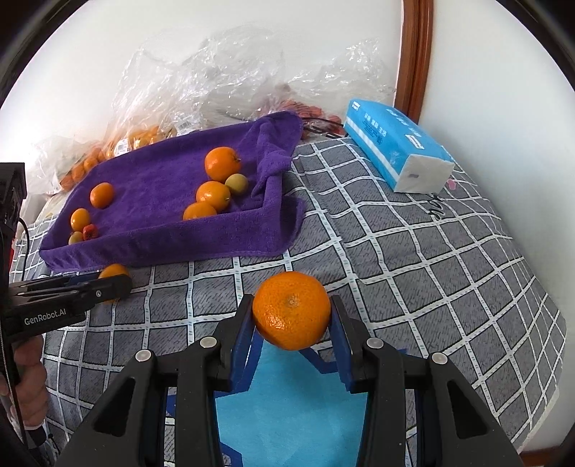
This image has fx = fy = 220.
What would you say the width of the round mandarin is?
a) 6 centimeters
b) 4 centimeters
b
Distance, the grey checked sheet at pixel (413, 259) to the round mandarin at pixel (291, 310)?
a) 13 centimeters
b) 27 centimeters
a
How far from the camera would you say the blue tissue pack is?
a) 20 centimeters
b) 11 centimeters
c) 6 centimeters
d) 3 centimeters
a
